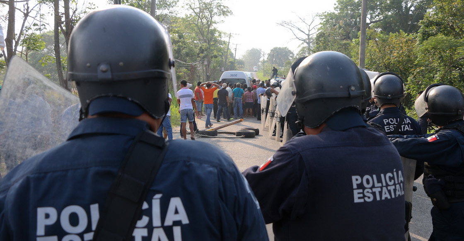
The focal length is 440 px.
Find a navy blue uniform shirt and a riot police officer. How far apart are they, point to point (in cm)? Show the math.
Navy blue uniform shirt: at (393, 120), depth ≈ 375.1 cm
Riot police officer: at (391, 106), depth ≈ 383.5 cm
Difference across the image ≈ 12.8 cm
Depth difference = 383.5 - 375.1 = 8.4 cm
Distance = √(difference across the image² + depth difference²) = √(12.8² + 8.4²) = 15.3 cm
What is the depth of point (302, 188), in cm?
215.8
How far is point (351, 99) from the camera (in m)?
2.38
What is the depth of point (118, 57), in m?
1.87
